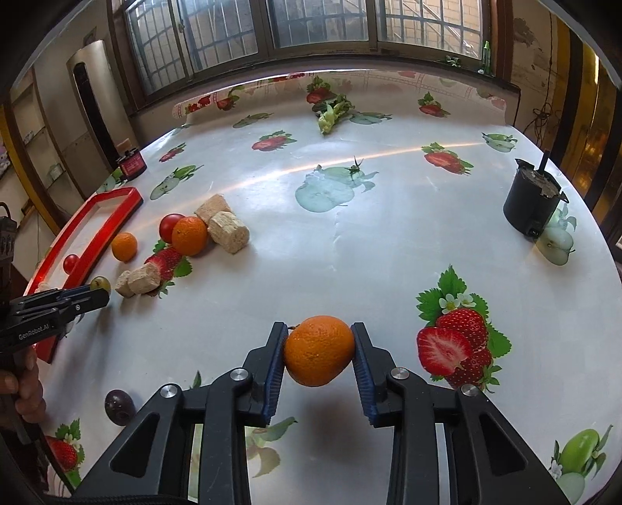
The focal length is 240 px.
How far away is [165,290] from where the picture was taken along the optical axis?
0.610 ft

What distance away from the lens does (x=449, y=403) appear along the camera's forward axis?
61mm

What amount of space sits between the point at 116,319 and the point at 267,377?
206mm

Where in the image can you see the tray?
[97,233]

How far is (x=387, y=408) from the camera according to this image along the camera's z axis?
63mm

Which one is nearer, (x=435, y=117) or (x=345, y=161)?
(x=345, y=161)

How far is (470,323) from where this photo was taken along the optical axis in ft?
0.458

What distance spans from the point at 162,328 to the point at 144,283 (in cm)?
4.6

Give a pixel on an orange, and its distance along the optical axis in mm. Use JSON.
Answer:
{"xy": [319, 352], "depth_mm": 91}

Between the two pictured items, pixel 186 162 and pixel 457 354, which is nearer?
pixel 457 354

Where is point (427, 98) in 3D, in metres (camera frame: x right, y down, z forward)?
(0.258, -0.397, 0.414)

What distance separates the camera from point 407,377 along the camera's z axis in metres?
0.072

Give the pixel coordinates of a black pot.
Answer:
[533,202]

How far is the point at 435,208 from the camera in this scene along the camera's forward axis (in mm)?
214

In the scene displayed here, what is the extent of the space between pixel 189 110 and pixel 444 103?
64.5 centimetres

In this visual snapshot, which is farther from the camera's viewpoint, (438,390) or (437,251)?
(437,251)

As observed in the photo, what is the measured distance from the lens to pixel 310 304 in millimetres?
165

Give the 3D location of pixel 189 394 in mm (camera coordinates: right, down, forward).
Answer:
(-44, 44, 66)

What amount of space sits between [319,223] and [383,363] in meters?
0.154

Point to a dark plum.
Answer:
[119,406]

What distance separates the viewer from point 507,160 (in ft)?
0.890
